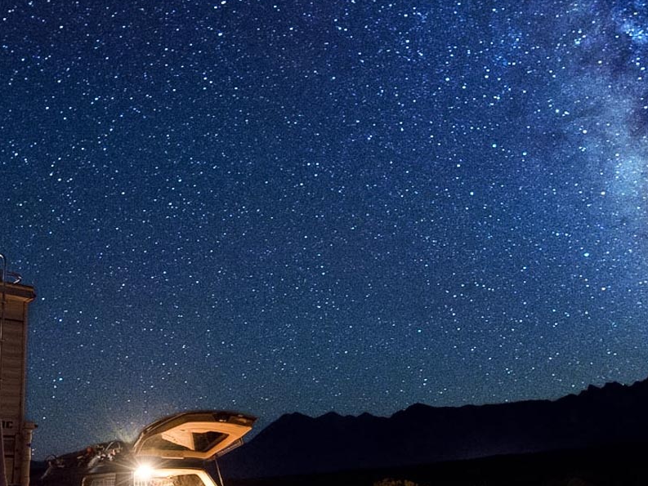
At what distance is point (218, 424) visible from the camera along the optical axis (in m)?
7.49

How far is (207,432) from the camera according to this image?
24.9 ft

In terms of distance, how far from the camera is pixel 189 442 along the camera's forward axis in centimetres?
760

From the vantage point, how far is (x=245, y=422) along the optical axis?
7650 millimetres

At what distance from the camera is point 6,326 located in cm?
630

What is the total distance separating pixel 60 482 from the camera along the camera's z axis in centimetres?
750
